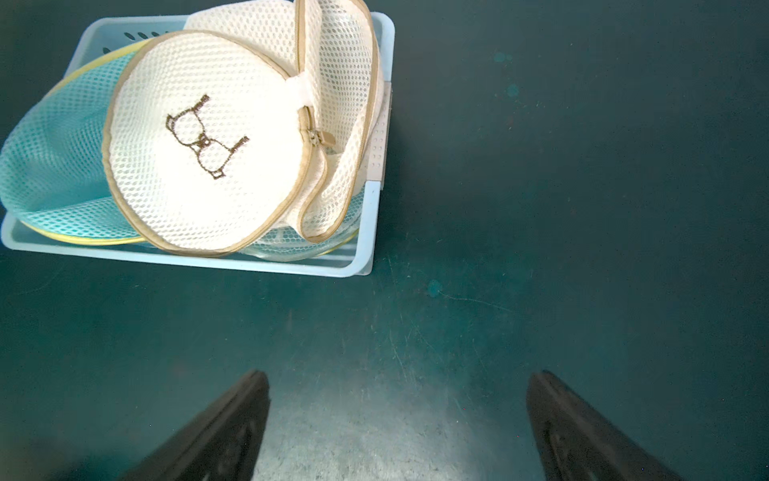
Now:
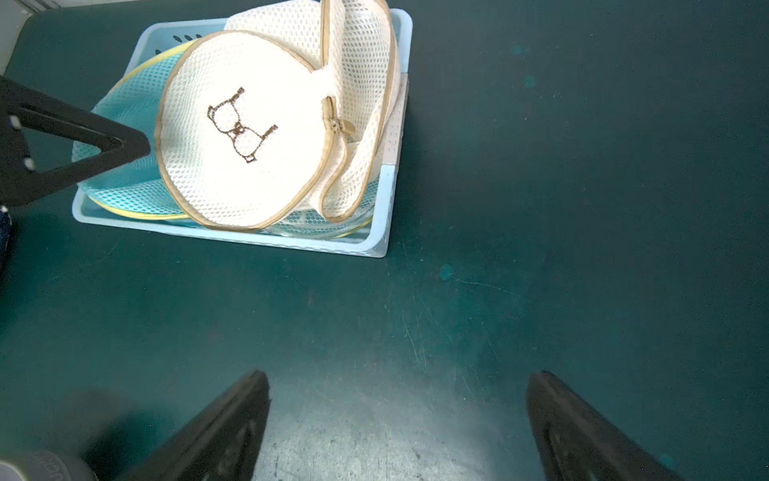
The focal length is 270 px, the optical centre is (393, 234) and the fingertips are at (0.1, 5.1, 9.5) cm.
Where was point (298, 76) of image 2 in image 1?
[271, 83]
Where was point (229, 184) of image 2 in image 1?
[194, 203]
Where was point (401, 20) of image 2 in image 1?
[382, 24]
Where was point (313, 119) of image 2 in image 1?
[289, 130]
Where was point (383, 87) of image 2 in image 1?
[364, 95]
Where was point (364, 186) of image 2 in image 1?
[347, 202]
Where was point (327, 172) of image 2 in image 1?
[306, 188]
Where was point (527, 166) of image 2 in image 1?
[513, 177]
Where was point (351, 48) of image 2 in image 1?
[328, 52]
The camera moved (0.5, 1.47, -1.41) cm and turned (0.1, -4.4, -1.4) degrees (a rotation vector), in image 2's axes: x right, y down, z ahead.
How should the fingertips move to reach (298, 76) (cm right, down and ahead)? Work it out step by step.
Match in image 1: (271, 83)
Lens distortion: small, but non-square pixels can throw off triangulation
Depth ≈ 22.6 cm
Right of the camera ≈ -8.0 cm
Down from the camera ≈ -12.3 cm
Offset = (right, down, depth) − fingertips = (-8.0, -12.3, 22.6) − (0.1, 5.1, 9.5) = (-8.1, -17.4, 13.1) cm
Between the fingers? no
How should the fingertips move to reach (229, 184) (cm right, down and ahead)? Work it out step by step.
Match in image 1: (194, 203)
Lens distortion: small, but non-square pixels can throw off triangulation
Depth ≈ 24.0 cm
Right of the camera ≈ -14.7 cm
Down from the camera ≈ -4.1 cm
Offset = (right, down, depth) − fingertips = (-14.7, -4.1, 24.0) − (0.1, 5.1, 9.5) = (-14.8, -9.2, 14.5) cm
Between the fingers? no
